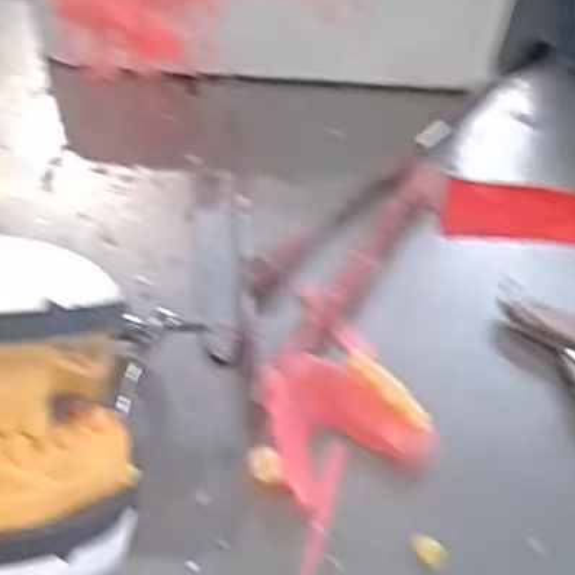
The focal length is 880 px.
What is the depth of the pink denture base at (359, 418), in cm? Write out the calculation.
Opposite edges: (279, 480), (427, 412)
True size ≈ 5.3 cm
Size in the image = √((427 − 279)² + (480 − 412)²) = 163 px
Depth = focal length × true size / size in the image = 880 × 5.3 / 163 = 28.6 cm
